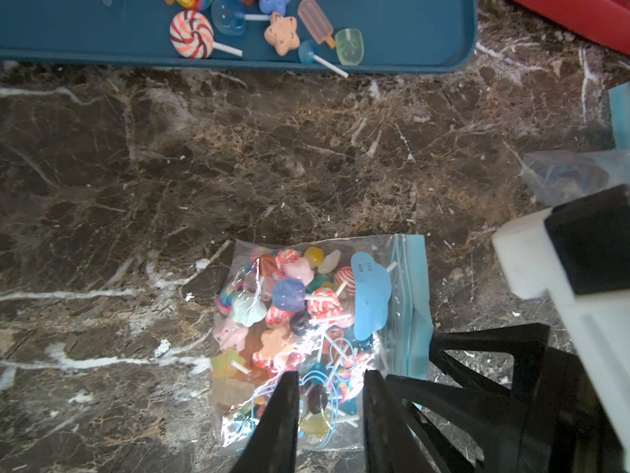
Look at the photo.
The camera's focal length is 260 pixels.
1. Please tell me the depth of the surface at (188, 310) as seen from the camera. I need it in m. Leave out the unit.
0.190
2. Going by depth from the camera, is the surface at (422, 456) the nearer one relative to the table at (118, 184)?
Yes
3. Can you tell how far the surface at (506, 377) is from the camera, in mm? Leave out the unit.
241
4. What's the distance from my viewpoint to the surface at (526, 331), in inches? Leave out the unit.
6.1
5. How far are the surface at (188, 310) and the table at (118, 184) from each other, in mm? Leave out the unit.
90
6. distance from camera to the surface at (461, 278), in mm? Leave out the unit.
230
